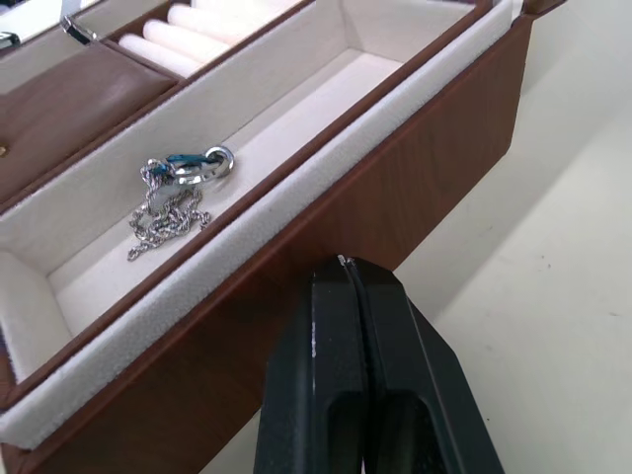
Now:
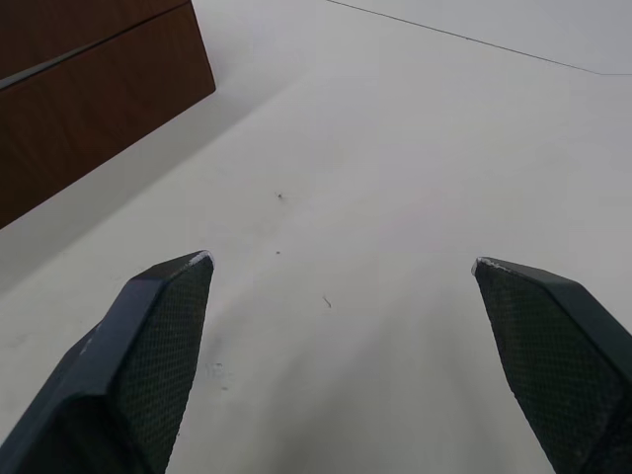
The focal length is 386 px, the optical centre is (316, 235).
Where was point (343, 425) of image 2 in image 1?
out of view
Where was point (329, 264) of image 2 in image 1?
out of view
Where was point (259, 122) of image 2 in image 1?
[622, 214]
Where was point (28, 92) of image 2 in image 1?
[324, 217]
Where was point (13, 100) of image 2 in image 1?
[304, 235]
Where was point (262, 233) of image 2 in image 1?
out of view
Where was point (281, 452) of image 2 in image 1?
out of view
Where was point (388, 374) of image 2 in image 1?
out of view
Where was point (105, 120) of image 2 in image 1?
[394, 232]
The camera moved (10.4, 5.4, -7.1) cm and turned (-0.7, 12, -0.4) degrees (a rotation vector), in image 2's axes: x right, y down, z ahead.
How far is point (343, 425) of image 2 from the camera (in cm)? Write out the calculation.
Match in image 1: out of view, so can't triangulate
Estimated depth: about 11.1 cm
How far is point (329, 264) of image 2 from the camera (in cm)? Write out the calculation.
Match in image 1: out of view, so can't triangulate
Estimated depth: about 14.9 cm
